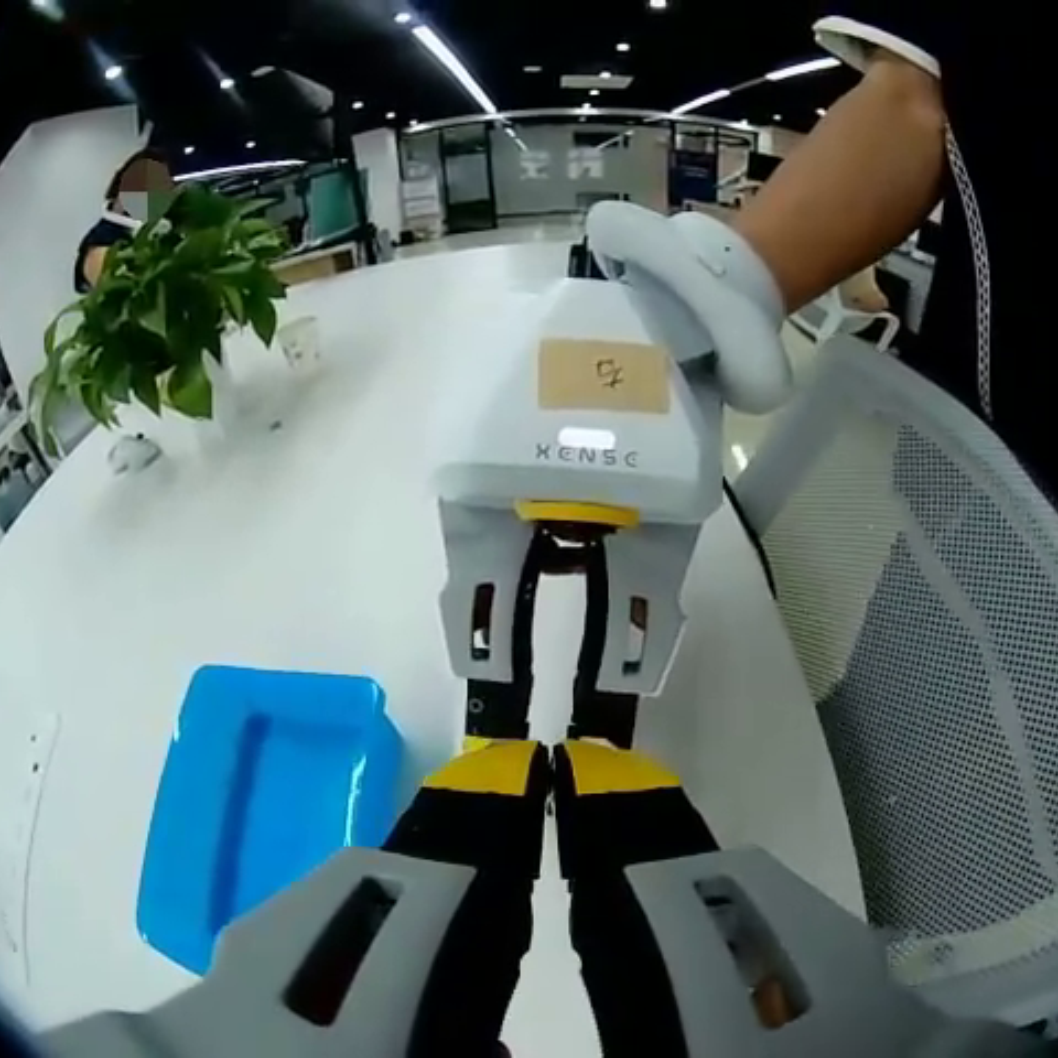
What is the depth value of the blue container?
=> ~204 mm
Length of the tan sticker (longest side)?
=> ~24 mm
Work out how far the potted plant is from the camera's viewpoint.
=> ~326 mm
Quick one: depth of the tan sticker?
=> ~84 mm
